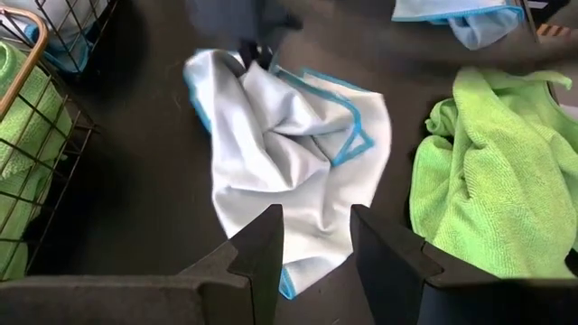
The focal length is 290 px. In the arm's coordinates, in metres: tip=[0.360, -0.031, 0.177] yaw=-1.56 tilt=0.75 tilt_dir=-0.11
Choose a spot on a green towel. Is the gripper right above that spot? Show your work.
Green towel: pixel (494, 193)
Where the gripper would land: (282, 258)
Error right in the picture: about 0.162 m
Error up in the picture: about 0.044 m
Picture right, in the arm's axes = (cos(yaw), sin(yaw)) = (cos(-1.56), sin(-1.56)) = (0.011, -1.000)
Picture up, in the arm's axes = (-sin(yaw), cos(yaw)) = (1.000, 0.011)
Move = error right * picture right + error up * picture up = 0.162 * (0.011, -1.000) + 0.044 * (1.000, 0.011) = (0.046, -0.162) m
Target = tip + move = (0.360, -0.031) + (0.046, -0.162) = (0.406, -0.193) m
Distance to move = sqrt(0.046^2 + (-0.162)^2) = 0.168 m
Lined up (within 0.02 m)? 0.168 >= 0.02, so no
